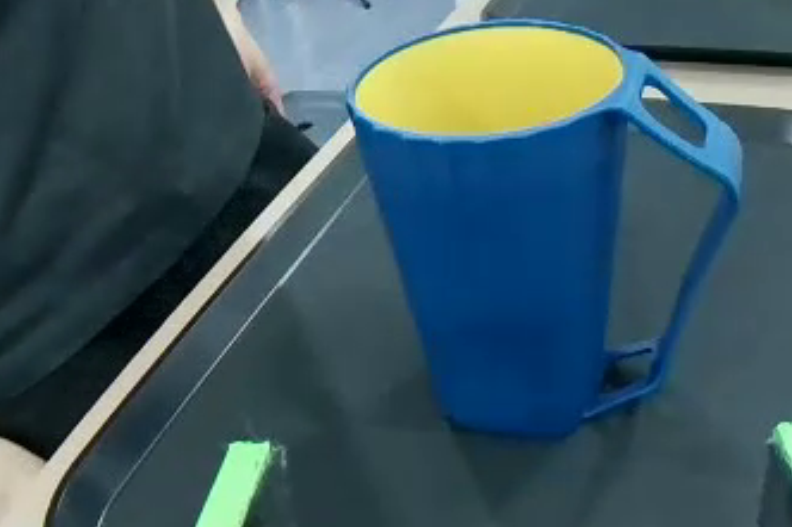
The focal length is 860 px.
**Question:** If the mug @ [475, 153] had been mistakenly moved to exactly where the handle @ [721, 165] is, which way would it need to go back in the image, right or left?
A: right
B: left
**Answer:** B

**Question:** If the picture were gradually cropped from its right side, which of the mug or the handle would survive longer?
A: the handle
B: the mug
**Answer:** B

